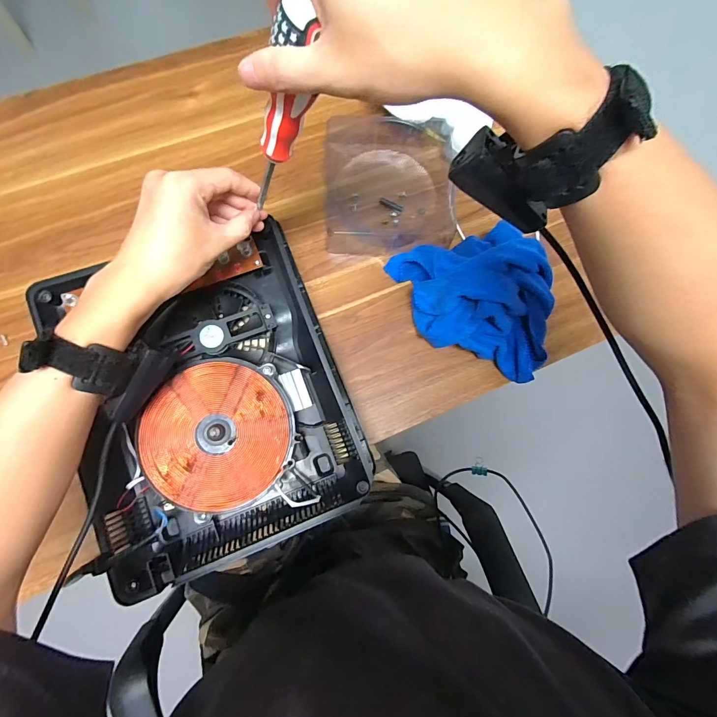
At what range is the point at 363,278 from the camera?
18.87 inches

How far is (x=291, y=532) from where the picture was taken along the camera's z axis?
374 mm

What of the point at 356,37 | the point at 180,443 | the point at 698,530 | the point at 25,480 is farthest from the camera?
the point at 180,443

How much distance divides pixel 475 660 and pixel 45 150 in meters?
0.71

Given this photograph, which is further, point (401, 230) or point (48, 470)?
point (401, 230)

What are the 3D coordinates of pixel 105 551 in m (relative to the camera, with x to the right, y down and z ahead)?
(-0.249, 0.191, 0.358)

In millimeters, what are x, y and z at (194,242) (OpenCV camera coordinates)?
(-133, -94, 294)

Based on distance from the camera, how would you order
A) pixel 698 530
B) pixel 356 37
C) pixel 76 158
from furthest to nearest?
pixel 76 158
pixel 698 530
pixel 356 37

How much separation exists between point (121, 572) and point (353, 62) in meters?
0.47

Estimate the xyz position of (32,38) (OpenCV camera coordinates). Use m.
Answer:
(-1.153, -1.132, 1.281)

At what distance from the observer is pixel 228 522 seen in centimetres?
40.5

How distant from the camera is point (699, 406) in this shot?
0.717 ft

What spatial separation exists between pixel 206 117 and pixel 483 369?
0.51m

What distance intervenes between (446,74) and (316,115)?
16.43 inches

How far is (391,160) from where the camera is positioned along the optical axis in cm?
52.1

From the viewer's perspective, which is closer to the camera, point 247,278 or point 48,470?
point 48,470

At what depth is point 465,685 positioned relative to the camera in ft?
0.70

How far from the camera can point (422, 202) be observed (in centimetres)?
50.8

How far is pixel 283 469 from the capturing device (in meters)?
0.38

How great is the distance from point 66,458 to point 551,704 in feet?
1.12

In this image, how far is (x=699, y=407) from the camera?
218mm

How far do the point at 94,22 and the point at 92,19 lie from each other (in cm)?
1.6

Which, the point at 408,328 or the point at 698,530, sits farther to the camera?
the point at 408,328
